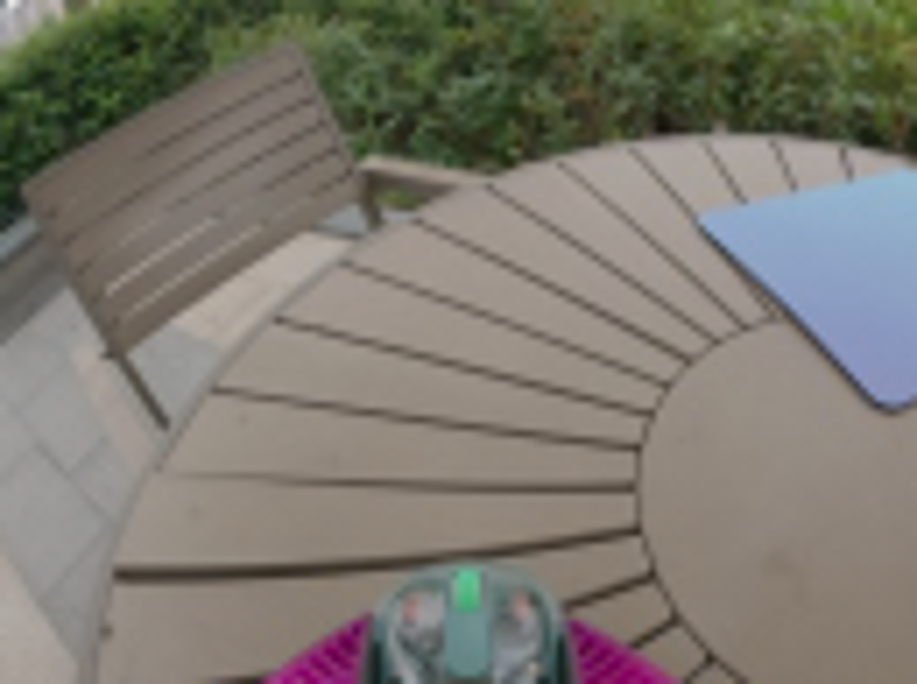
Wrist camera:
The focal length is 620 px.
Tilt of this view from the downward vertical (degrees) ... 51
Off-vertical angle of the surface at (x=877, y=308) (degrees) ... 89
